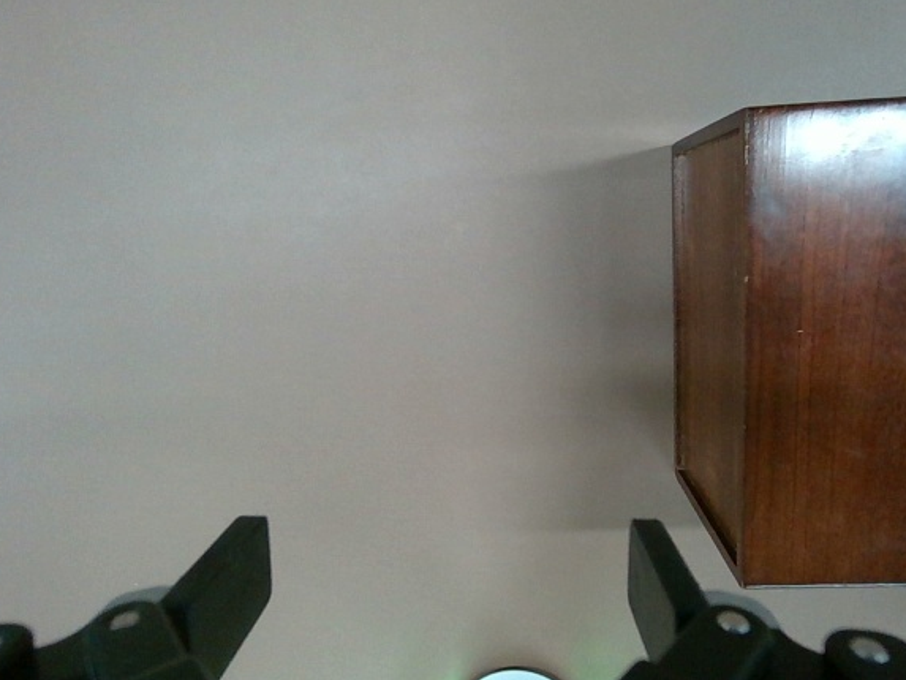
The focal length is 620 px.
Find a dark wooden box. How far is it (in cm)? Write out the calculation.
Location: (838, 337)
Endpoints: (830, 103), (830, 584)
Size in the image = 584 − 103 = 481 px
Actual size ≈ 34.0 cm
Distance = focal length × actual size ÷ size in the image = 620 × 34.0 ÷ 481 = 43.8 cm
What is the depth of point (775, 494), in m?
0.44
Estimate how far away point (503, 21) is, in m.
0.60
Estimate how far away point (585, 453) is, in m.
0.66
